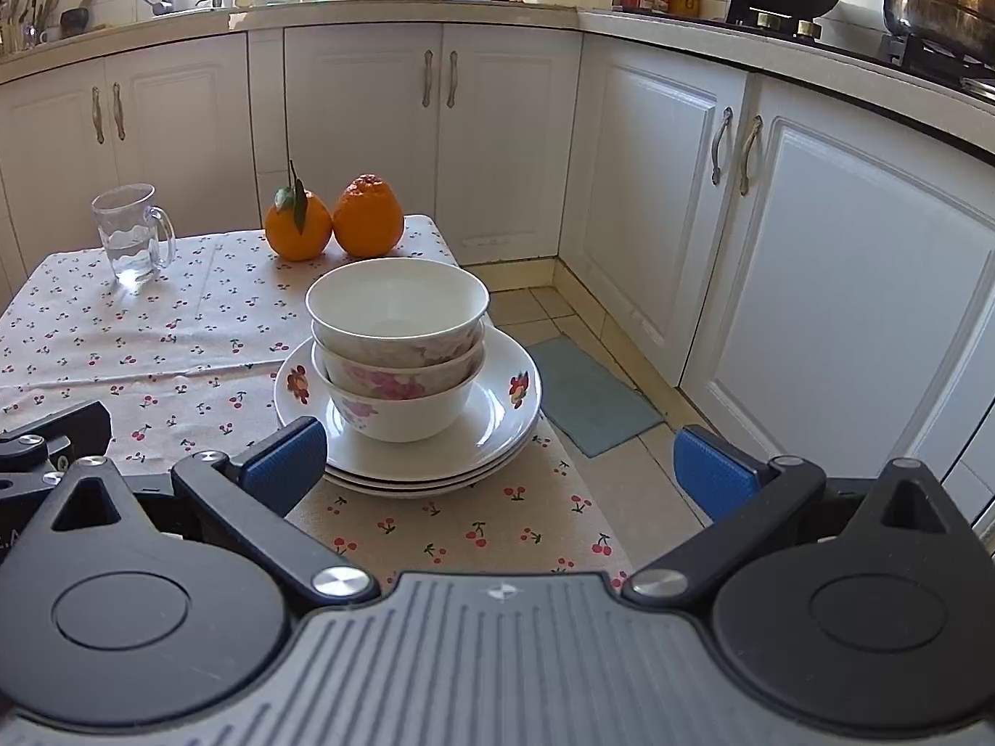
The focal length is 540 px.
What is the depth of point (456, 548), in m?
0.299
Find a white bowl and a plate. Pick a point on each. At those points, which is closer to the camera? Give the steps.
White bowl: at (385, 419), depth ~ 30.8 cm
Plate: at (502, 410), depth ~ 37.4 cm
Depths: 30.8 < 37.4
Closer: white bowl
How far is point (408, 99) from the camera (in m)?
1.262
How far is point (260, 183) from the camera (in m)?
1.241
